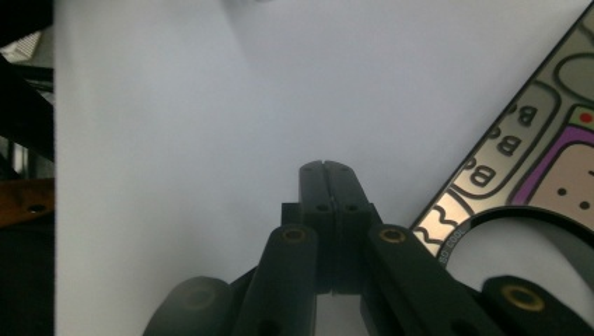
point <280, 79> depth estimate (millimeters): 157
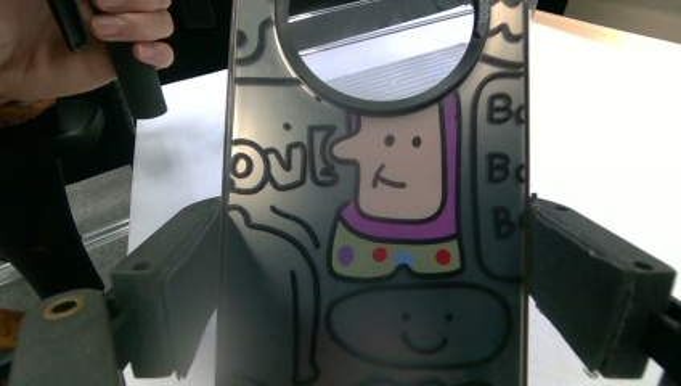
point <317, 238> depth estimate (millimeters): 76
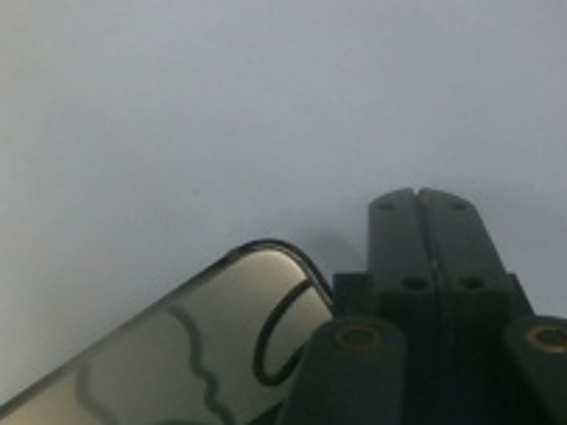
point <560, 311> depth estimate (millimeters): 101
